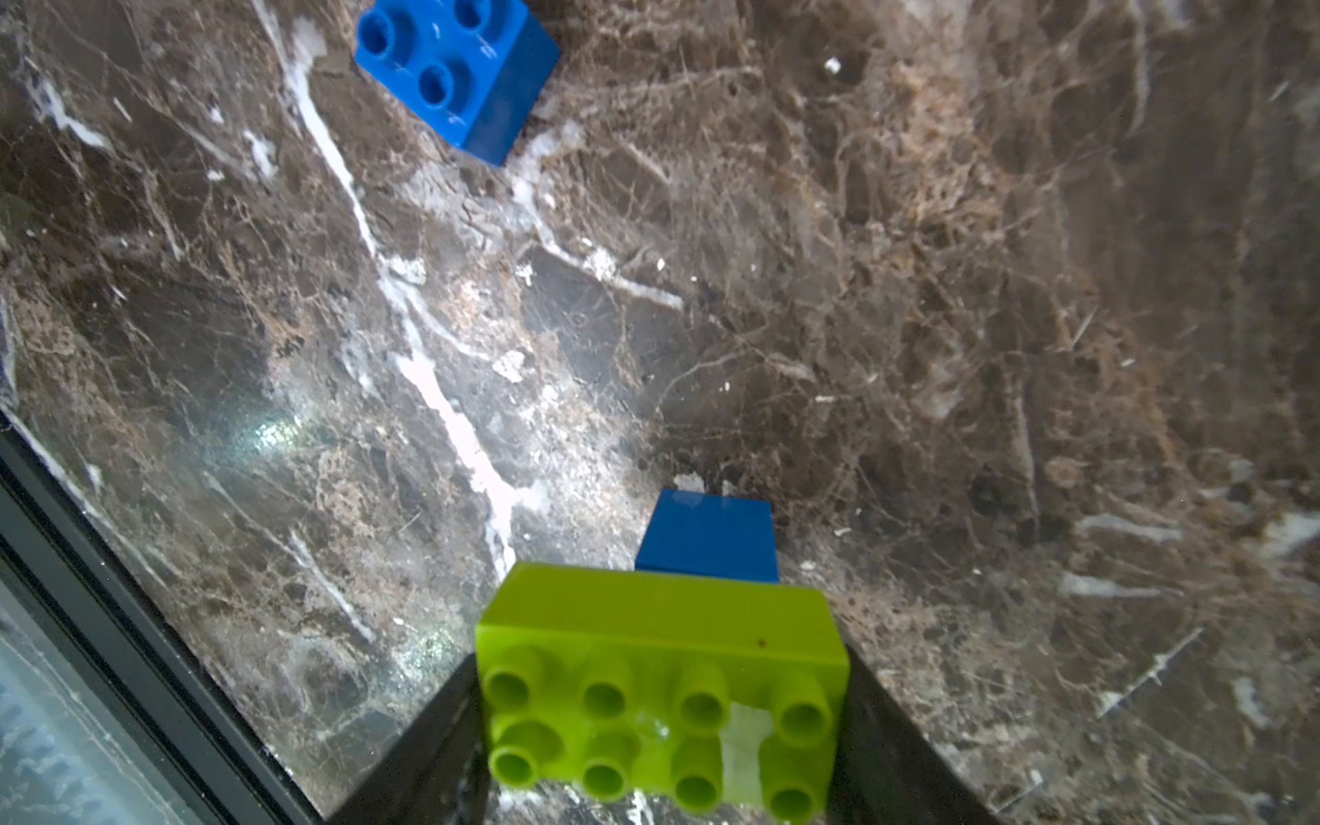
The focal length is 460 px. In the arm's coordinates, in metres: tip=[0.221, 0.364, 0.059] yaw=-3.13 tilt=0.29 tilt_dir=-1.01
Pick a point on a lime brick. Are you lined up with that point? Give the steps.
Lime brick: pixel (662, 683)
Where the gripper would land: (661, 674)
Offset right in the image ≈ 0.003 m
Offset up in the image ≈ 0.011 m
Image right, in the arm's axes = (cos(yaw), sin(yaw)) = (cos(-3.13), sin(-3.13)) = (-1.000, -0.012)
Image up, in the arm's axes = (-sin(yaw), cos(yaw)) = (0.012, -1.000)
Move = offset right × image right + offset up × image up = 0.003 × (-1.000, -0.012) + 0.011 × (0.012, -1.000) = (-0.003, -0.011) m
New position = tip + move = (0.221, 0.364) + (-0.003, -0.011) = (0.218, 0.353) m
Distance to move = √((-0.003)² + (-0.011)²) = 0.011 m
Lined up (within 0.02 m)? 0.011 < 0.02, so yes
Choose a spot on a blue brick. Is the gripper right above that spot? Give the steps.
Blue brick: pixel (708, 534)
Where the gripper would land: (661, 674)
Offset right in the image ≈ 0.008 m
Offset up in the image ≈ 0.016 m
Image right, in the arm's axes = (cos(yaw), sin(yaw)) = (cos(-3.13), sin(-3.13)) = (-1.000, -0.012)
Image up, in the arm's axes = (-sin(yaw), cos(yaw)) = (0.012, -1.000)
Move = offset right × image right + offset up × image up = 0.008 × (-1.000, -0.012) + 0.016 × (0.012, -1.000) = (-0.008, -0.016) m
New position = tip + move = (0.221, 0.364) + (-0.008, -0.016) = (0.213, 0.348) m
Distance to move = √((-0.008)² + (-0.016)²) = 0.018 m
Lined up (within 0.02 m)? 0.018 < 0.02, so yes
